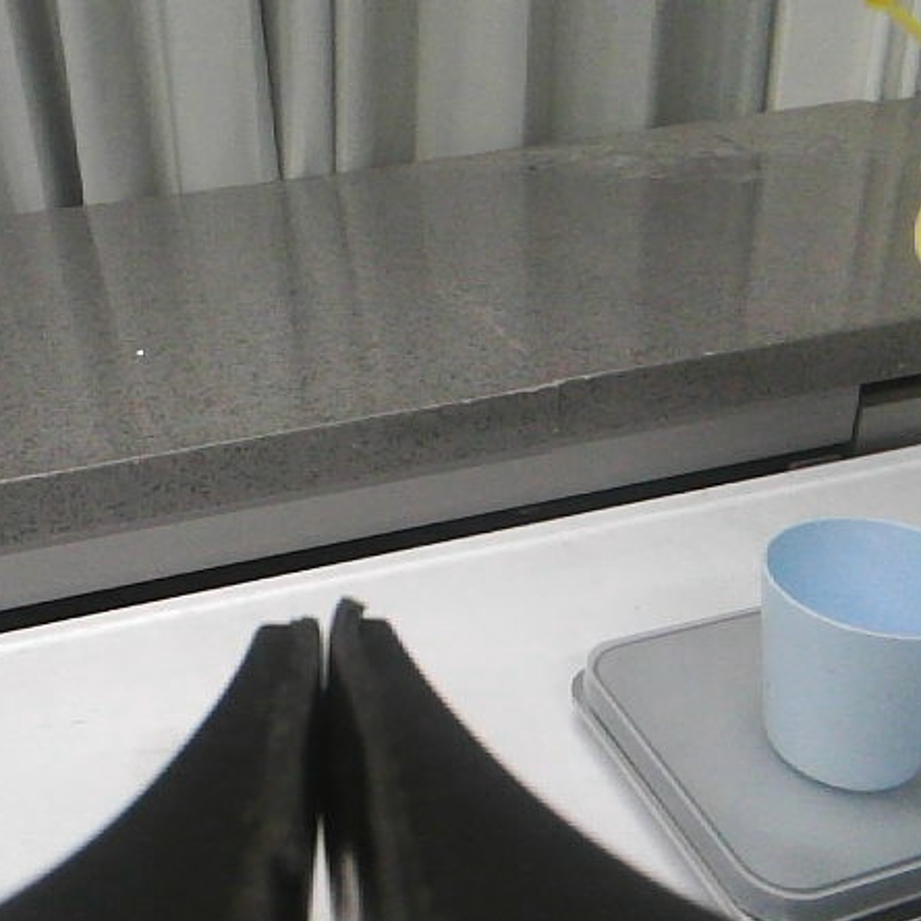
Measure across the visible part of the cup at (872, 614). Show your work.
Physical size ≈ 10.0 cm
Opposite edges: (872, 519), (872, 789)
Size in the image = 789 - 519 = 270 px
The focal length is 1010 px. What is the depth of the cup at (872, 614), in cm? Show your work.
Depth = focal length * physical size / size in the image = 1010 * 10.0 / 270 = 37.4 cm
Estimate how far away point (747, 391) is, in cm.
62.5
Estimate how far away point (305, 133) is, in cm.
111.2
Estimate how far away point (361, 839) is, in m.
0.086
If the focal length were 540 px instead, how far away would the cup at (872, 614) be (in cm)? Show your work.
Depth = focal length * physical size / size in the image = 540 * 10.0 / 270 = 20.0 cm
